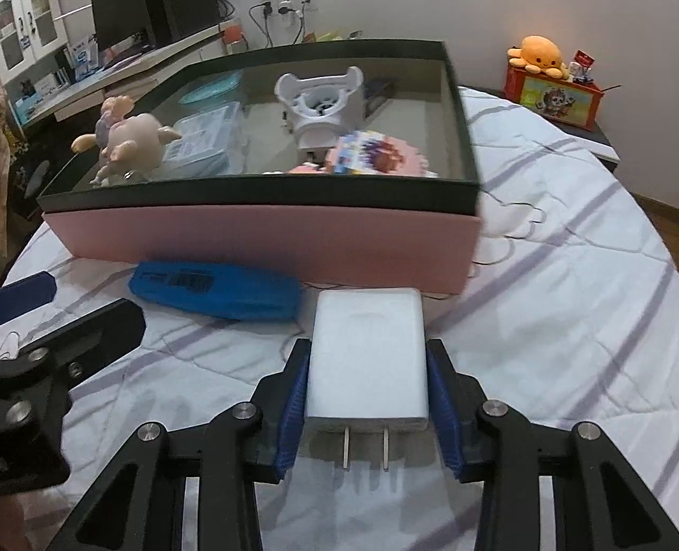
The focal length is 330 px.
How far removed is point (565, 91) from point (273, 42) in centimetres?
112.9

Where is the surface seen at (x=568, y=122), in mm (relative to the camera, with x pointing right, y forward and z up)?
(756, 812, 514)

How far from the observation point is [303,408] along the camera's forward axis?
0.312 ft

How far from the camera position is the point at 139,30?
37.95 inches

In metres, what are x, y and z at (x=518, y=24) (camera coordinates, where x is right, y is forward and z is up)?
(0.605, 0.767, 0.884)

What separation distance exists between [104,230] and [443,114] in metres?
0.258

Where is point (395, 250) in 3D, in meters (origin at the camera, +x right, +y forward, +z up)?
(0.021, 0.124, 0.010)

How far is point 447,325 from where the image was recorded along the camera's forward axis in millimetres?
130

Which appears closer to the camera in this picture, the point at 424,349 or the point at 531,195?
the point at 424,349

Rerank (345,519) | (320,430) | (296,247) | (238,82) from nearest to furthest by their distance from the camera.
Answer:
(345,519) < (320,430) < (296,247) < (238,82)

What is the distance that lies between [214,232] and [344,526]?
128 millimetres

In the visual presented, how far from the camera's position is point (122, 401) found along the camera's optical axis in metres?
0.123

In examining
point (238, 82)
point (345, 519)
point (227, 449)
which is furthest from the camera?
point (238, 82)

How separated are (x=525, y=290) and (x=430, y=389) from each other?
0.074 m

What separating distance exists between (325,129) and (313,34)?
44.20 inches

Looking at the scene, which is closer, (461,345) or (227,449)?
(227,449)

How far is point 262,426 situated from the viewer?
75mm

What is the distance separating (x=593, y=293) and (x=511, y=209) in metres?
0.067

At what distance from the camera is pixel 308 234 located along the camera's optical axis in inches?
4.99

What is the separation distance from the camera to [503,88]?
3.234 feet

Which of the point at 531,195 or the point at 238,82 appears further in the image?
the point at 238,82

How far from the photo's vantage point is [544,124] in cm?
22.6

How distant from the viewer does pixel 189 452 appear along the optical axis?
0.219 ft
